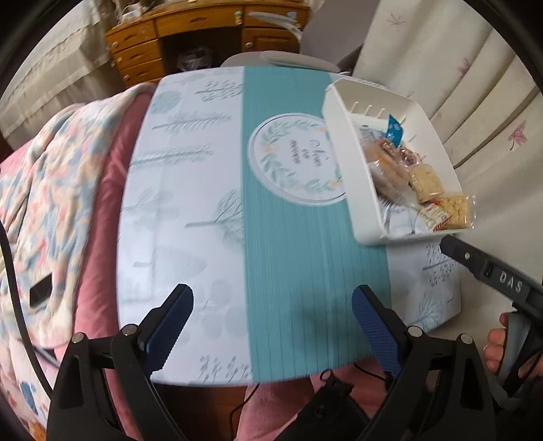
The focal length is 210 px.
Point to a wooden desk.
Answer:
(204, 34)

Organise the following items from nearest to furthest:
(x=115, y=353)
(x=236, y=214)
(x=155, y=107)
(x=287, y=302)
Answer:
(x=115, y=353) < (x=287, y=302) < (x=236, y=214) < (x=155, y=107)

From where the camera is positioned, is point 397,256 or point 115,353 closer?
point 115,353

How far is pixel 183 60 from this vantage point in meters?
1.02

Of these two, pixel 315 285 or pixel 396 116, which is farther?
pixel 396 116

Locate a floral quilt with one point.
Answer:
(48, 176)

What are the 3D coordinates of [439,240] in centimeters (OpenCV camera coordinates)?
(35.4, 2.0, 33.1)

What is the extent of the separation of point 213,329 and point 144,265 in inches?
5.40

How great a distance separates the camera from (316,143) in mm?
355

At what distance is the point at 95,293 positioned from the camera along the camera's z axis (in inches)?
14.53

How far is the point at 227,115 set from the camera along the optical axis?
35.6cm

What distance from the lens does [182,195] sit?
0.992 ft

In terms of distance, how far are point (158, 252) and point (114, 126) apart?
1.631 feet

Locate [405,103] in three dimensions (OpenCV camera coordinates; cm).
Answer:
(31.2, -29.3, 34.3)

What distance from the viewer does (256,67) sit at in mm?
415

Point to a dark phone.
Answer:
[40, 291]

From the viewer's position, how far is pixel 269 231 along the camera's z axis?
30.0cm

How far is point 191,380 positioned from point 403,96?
66.2 cm

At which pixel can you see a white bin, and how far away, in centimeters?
[351, 163], 28.4 centimeters

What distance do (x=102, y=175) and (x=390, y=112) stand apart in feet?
2.52

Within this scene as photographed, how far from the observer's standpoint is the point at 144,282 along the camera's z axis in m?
0.26

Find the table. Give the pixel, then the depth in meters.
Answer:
(190,204), 0.300 meters
